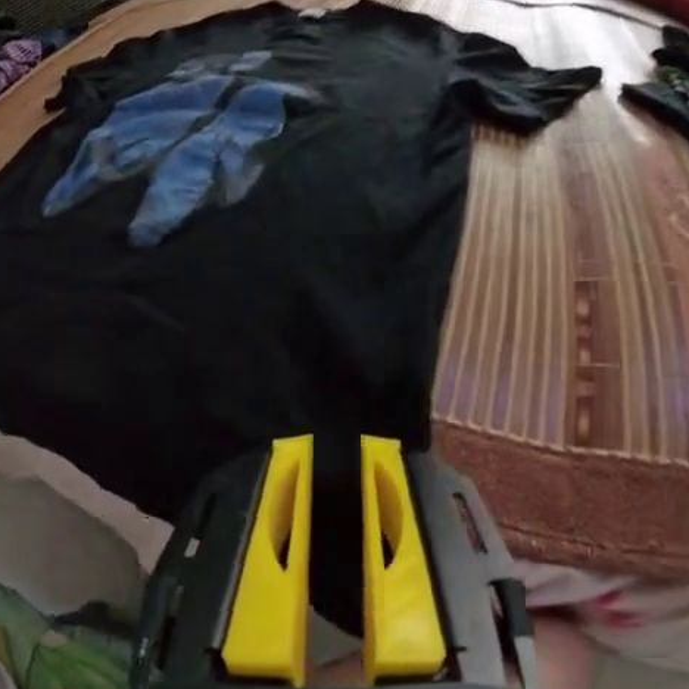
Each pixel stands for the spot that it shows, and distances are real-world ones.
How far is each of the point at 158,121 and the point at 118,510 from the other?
46.3 cm

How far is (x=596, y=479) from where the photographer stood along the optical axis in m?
0.211

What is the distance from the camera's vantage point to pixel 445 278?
0.976 ft

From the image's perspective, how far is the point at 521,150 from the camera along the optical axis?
1.307ft

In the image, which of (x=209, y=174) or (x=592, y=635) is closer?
(x=592, y=635)

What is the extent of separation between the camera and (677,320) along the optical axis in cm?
25.2

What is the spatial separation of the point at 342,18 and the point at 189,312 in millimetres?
693

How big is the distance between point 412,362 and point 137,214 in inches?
12.30

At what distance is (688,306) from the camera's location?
0.840ft

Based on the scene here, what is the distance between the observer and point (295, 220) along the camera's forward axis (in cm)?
35.8

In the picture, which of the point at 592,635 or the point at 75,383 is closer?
the point at 592,635

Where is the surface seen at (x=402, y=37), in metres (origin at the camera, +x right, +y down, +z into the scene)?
(0.099, -0.516, 0.598)

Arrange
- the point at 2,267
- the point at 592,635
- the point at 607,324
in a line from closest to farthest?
the point at 592,635 → the point at 607,324 → the point at 2,267

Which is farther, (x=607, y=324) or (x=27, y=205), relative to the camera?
(x=27, y=205)

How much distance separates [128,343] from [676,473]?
15.22 inches

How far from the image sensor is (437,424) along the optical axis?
0.247m

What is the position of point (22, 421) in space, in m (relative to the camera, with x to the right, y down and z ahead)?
(-0.271, 0.058, 0.284)

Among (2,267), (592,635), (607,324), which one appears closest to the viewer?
(592,635)

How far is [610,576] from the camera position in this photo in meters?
0.184

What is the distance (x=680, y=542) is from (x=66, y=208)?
1.993 feet

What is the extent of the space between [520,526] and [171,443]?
224 mm

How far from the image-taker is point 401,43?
584 mm

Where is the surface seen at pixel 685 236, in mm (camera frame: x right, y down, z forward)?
(304, -105, 298)
